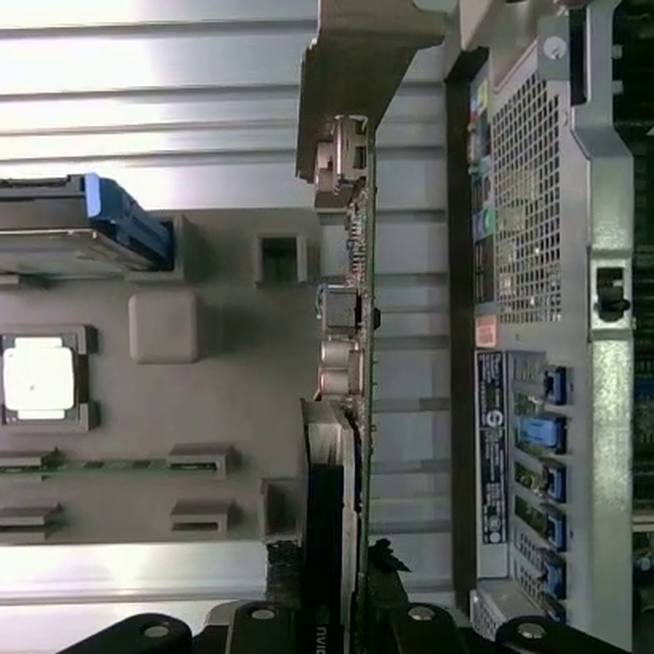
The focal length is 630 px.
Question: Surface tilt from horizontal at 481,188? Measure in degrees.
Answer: 86

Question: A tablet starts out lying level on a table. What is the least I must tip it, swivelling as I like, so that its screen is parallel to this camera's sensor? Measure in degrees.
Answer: 2

